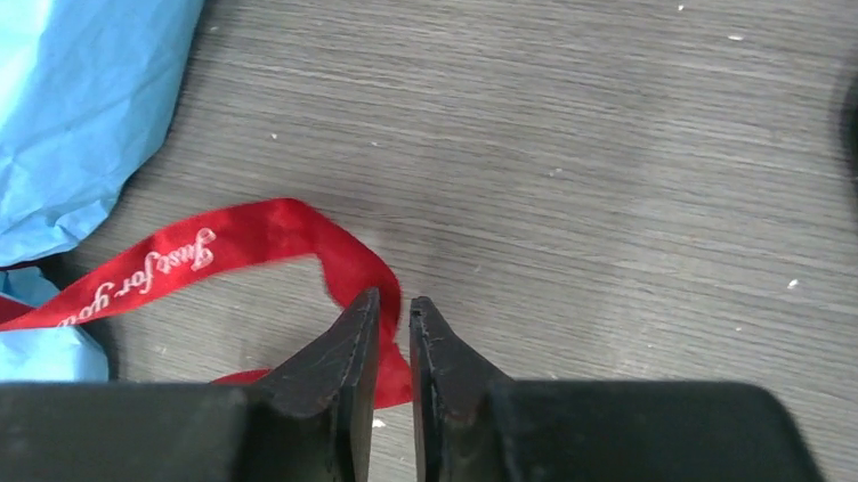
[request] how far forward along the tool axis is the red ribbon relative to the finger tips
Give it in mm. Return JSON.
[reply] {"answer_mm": 56}
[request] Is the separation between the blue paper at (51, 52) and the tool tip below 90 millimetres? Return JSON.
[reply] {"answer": false}
